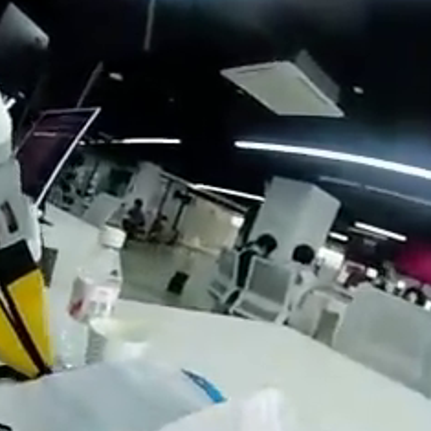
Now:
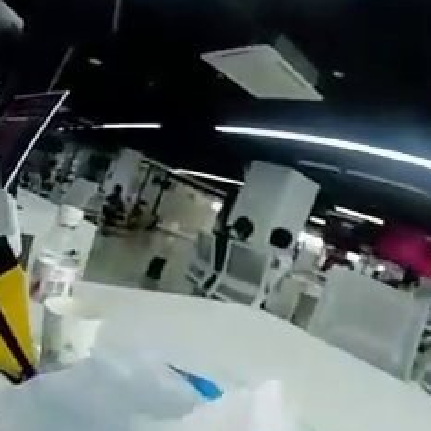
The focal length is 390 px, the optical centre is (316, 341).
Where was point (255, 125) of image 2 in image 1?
[276, 141]
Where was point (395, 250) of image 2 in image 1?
[416, 266]
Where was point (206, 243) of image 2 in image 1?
[228, 258]
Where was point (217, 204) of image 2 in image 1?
[238, 219]
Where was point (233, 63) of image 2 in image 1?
[254, 79]
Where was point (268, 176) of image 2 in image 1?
[289, 192]
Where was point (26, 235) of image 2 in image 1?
[52, 248]
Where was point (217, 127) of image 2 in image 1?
[237, 143]
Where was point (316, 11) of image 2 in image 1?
[335, 28]
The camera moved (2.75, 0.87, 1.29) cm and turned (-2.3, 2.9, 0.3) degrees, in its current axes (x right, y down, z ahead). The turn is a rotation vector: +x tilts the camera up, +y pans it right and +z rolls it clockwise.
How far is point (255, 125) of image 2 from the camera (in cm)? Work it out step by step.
Match in image 1: (276, 141)
Lens distortion: too large to triangulate
Estimated depth ≈ 447.9 cm
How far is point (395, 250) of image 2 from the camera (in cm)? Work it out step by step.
Match in image 1: (416, 266)
Lens distortion: small
Without the rotation = (416, 266) rotated by (2.3, -2.9, -0.3) degrees = (396, 250)
Shift in x = 396 - 395 = 1 px, too small to triangulate
Estimated depth ≈ 335.7 cm
